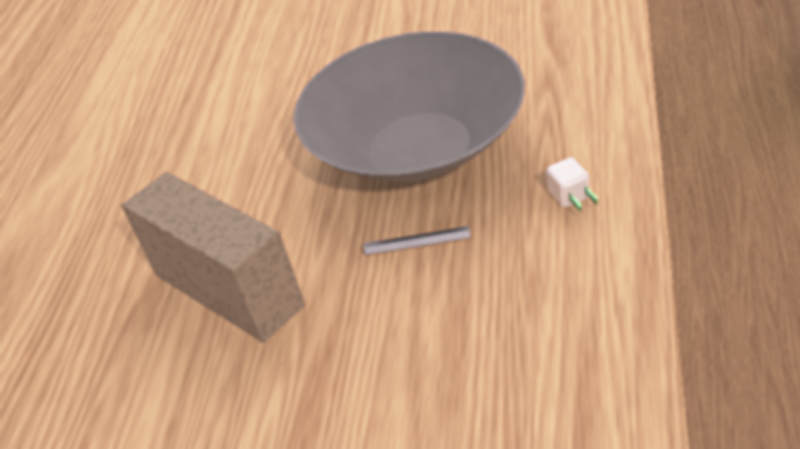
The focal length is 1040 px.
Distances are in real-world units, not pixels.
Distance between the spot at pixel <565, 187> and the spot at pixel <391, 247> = 127 millimeters
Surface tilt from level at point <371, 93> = 43°
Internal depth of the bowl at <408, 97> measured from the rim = 45 millimeters
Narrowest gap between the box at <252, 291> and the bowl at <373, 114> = 77 millimeters
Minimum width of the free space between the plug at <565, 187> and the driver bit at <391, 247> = 65 millimeters
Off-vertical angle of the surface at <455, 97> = 48°
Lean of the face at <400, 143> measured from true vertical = 90°
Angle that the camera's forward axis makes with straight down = 48°
